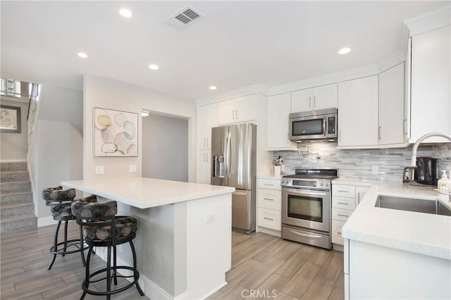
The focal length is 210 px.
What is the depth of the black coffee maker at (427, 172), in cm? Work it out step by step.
Endpoints: (426, 156), (426, 184)
True span ≈ 30.9 cm
Span in the image = 184 − 156 = 28 px
Distance = focal length × true span / span in the image = 210 × 30.9 / 28 = 231.8 cm
